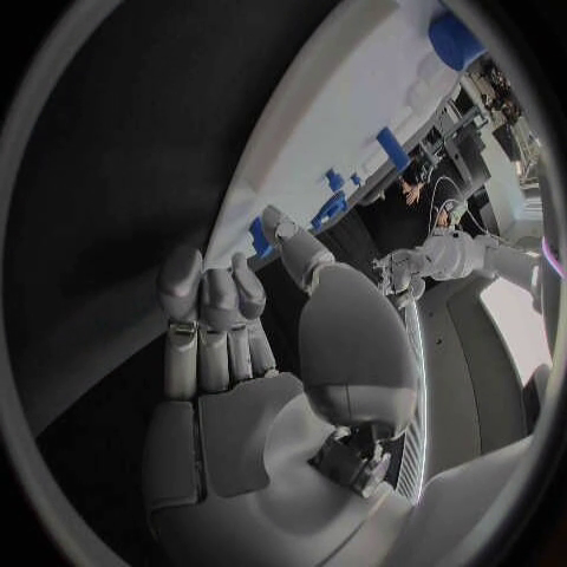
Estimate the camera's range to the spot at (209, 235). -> 12.8 centimeters.
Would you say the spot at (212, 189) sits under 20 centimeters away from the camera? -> Yes.
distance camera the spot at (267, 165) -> 7.6 centimeters.
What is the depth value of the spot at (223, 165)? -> 7.9 centimeters.
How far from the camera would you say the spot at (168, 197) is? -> 6.8 centimeters.
